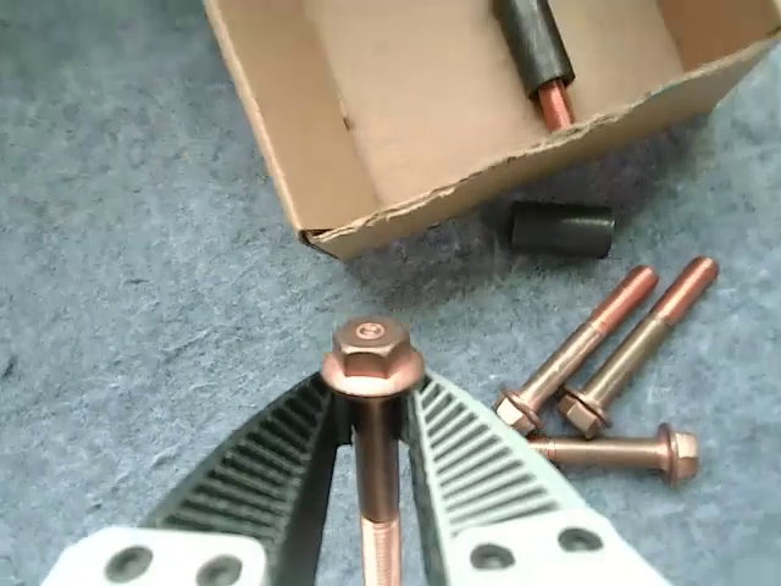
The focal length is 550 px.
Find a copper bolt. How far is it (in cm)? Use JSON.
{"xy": [583, 408], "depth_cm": 18.6}
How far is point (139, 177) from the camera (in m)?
0.233
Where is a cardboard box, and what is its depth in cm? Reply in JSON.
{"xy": [392, 115], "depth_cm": 21.5}
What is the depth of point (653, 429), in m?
0.194
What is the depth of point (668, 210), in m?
0.200
